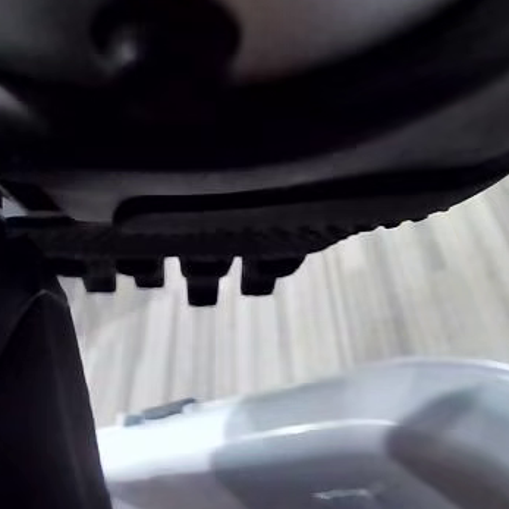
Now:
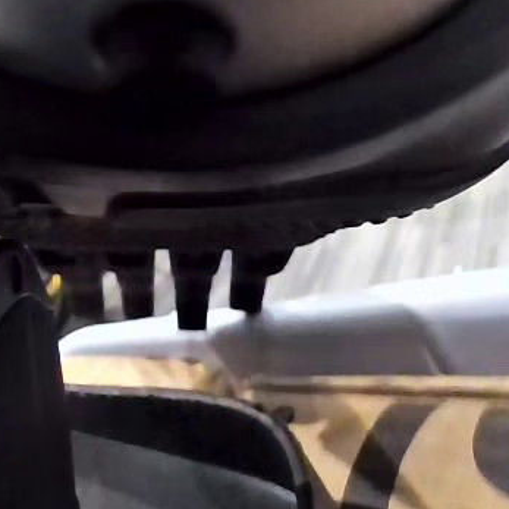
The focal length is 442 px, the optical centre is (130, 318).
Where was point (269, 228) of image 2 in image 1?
on the gripper
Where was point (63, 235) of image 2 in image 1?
on the gripper
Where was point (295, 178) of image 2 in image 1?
on the gripper
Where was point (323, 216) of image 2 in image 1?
on the gripper
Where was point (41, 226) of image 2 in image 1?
on the gripper
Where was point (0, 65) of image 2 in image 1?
on the gripper
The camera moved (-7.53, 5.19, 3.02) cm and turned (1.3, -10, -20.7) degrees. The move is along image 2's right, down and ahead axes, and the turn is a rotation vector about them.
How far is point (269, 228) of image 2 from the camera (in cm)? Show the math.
Same point in image 1: it moves with the camera, so can't triangulate
Depth by eye ≈ 6.7 cm
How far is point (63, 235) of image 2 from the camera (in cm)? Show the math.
Same point in image 1: it moves with the camera, so can't triangulate
Depth by eye ≈ 6.6 cm
